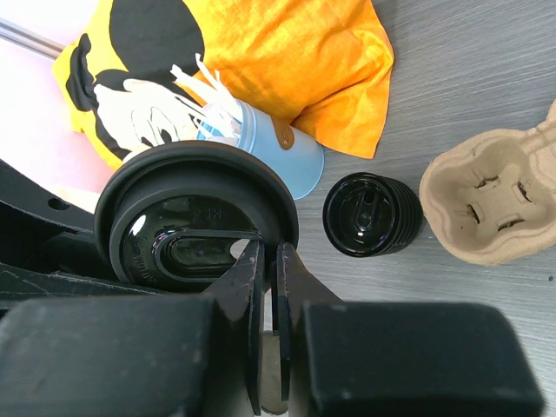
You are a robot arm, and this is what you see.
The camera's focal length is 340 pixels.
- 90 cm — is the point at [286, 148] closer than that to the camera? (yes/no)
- Yes.
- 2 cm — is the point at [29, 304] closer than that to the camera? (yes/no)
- No.
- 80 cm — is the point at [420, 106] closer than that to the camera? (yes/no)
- Yes.
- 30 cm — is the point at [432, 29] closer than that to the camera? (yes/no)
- No.
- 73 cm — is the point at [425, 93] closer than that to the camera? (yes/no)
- Yes.
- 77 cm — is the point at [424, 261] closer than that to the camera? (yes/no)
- Yes.
